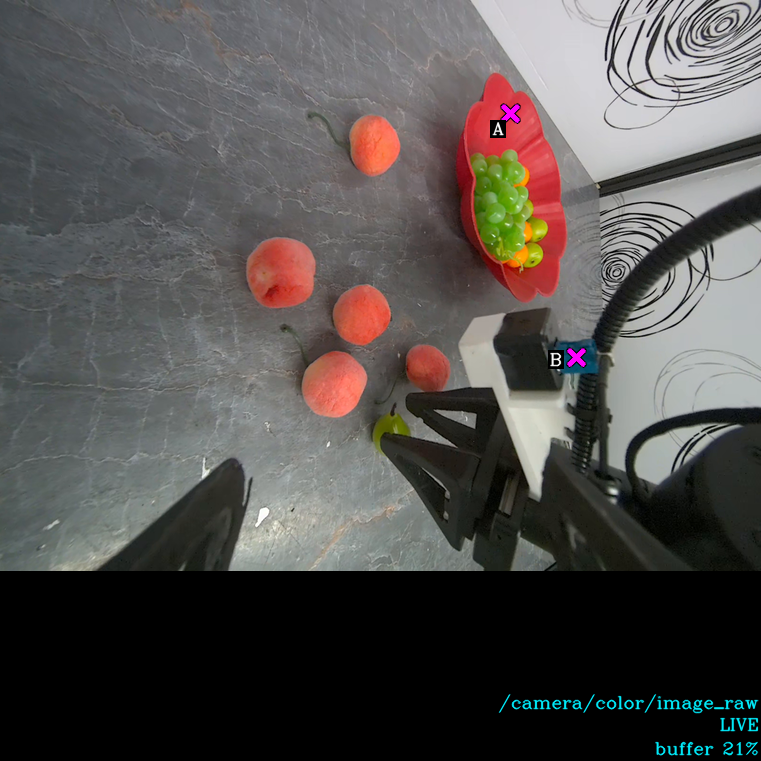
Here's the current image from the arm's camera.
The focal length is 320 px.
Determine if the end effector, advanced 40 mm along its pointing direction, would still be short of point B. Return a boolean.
True
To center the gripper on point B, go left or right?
Right.
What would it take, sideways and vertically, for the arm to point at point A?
Right: 155 mm and up: 93 mm.
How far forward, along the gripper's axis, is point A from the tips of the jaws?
About 400 mm.
